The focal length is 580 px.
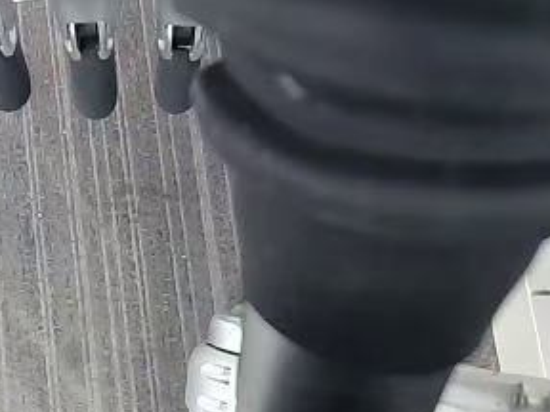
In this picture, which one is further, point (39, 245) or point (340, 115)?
point (39, 245)

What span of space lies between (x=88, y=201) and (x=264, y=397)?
57.4 centimetres

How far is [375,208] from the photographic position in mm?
70

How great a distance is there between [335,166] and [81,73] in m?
0.125

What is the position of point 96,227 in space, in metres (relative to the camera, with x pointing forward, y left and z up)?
(0.628, 0.200, -0.025)

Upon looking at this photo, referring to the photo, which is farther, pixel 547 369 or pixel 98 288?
pixel 98 288

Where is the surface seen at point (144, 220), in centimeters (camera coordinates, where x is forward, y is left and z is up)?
(63.4, 14.6, -1.6)

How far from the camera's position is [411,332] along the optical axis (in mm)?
83

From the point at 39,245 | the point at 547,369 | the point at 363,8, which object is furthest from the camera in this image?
the point at 39,245

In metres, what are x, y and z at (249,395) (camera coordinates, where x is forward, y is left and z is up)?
(0.097, 0.005, -0.031)

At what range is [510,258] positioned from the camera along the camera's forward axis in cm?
7.7

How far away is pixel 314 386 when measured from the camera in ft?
0.293

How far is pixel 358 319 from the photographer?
0.265 ft

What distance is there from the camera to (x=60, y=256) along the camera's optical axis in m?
0.622

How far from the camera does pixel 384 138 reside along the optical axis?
0.068 metres

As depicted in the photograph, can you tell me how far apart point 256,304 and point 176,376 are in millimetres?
575

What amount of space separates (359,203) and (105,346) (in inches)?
24.02

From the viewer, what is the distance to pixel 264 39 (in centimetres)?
6.5

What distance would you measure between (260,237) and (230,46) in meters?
0.025

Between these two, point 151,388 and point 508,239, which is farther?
point 151,388

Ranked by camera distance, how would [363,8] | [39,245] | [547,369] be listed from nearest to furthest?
1. [363,8]
2. [547,369]
3. [39,245]

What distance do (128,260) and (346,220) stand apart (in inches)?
23.18

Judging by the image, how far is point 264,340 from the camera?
8.9 centimetres
